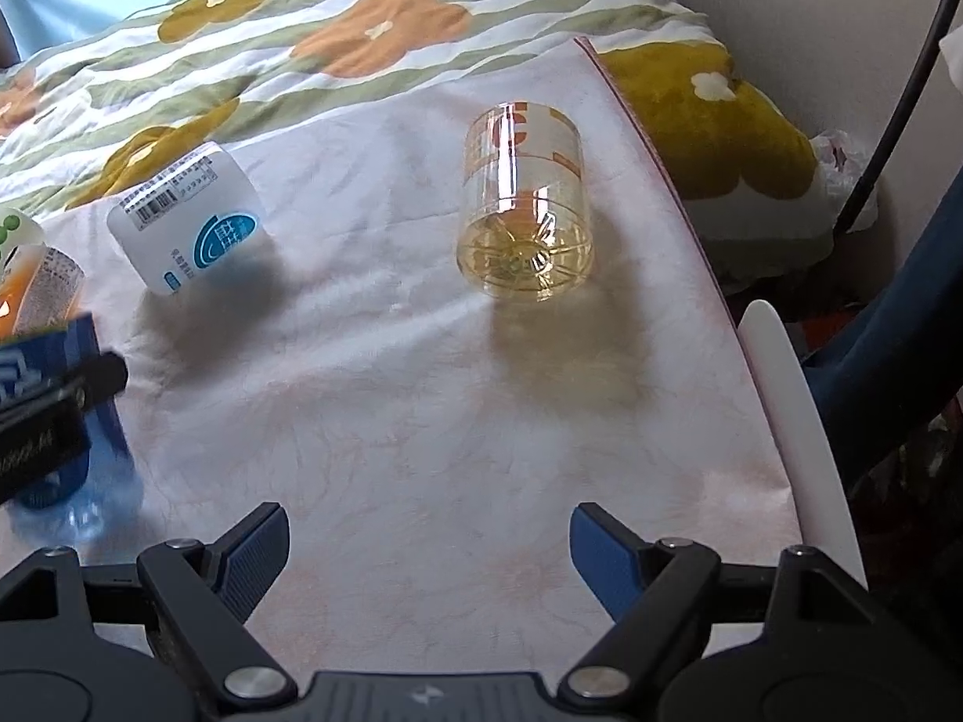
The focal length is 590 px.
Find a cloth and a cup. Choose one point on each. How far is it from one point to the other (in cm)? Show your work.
Cloth: pixel (418, 403), depth ~ 25.0 cm
Cup: pixel (525, 207), depth ~ 22.6 cm
Gap in the image plane ~ 9.0 cm
Depth gap = 25.0 - 22.6 = 2.4 cm
Total distance = sqrt(gap in the image plane**2 + depth gap**2) = sqrt(9.0**2 + 2.4**2) = 9.3 cm
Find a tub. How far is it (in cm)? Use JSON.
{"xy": [187, 219], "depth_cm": 27.6}
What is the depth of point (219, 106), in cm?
77.2
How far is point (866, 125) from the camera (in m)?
0.555
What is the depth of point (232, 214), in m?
0.287
